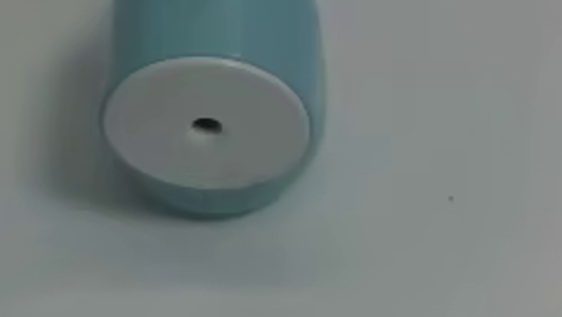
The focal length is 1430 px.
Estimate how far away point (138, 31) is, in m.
0.40
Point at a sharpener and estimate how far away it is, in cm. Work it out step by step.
Position in the image: (213, 67)
Endpoints: (112, 52), (322, 52)
Size in pixels = 322 - 112 = 210 px
Real size: about 6.2 cm
Distance = focal length * real size / size in pixels = 1430 * 6.2 / 210 = 42.2 cm
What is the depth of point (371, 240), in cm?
44.8
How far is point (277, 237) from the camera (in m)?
0.45
